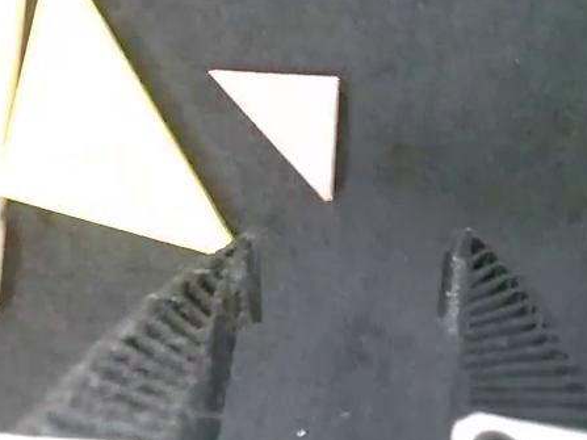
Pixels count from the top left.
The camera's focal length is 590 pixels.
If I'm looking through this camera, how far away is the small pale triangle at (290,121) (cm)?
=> Around 16.9cm.
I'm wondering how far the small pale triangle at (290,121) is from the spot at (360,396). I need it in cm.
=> Around 8.8cm.
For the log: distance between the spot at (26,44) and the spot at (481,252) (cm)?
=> Around 13.3cm.
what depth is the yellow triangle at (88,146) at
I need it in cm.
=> Around 16.9cm.
